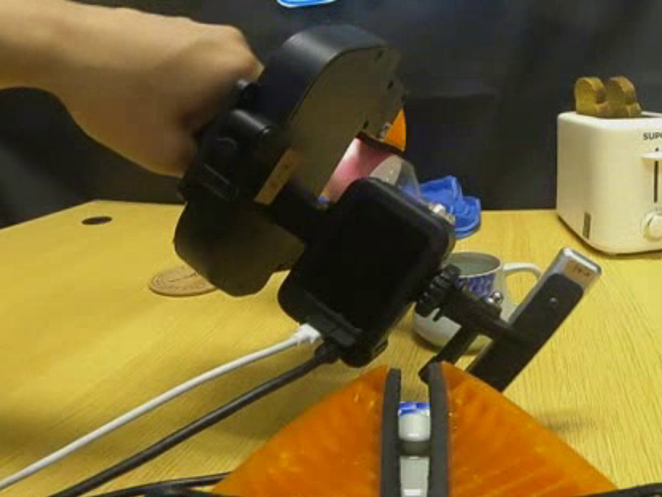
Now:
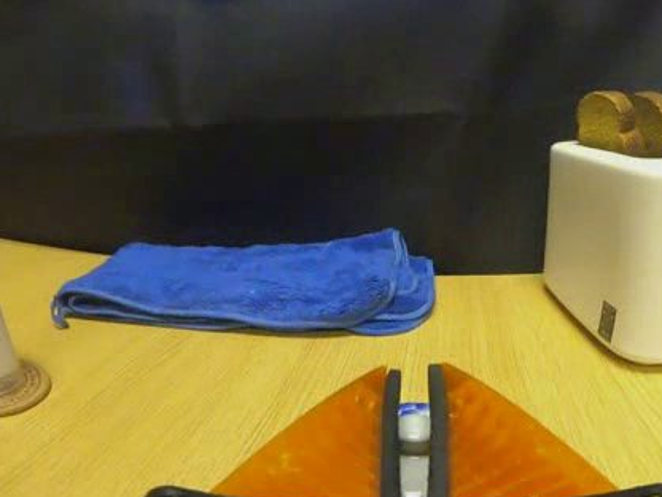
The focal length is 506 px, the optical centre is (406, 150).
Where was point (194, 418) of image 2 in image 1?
hidden
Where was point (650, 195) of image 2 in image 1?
[603, 141]
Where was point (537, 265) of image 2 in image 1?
[552, 202]
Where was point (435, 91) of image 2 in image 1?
[478, 80]
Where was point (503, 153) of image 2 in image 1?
[527, 123]
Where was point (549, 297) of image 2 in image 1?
[561, 223]
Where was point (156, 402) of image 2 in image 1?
hidden
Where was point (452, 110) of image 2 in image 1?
[490, 93]
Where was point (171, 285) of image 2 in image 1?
hidden
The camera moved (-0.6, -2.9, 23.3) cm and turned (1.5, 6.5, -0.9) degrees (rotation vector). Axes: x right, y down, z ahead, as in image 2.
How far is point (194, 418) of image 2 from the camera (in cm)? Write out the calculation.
Same point in image 1: hidden, so can't triangulate
Depth ≈ 25.8 cm
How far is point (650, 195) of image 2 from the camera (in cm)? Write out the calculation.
Same point in image 1: (603, 141)
Lens distortion: too large to triangulate
Depth ≈ 29.9 cm
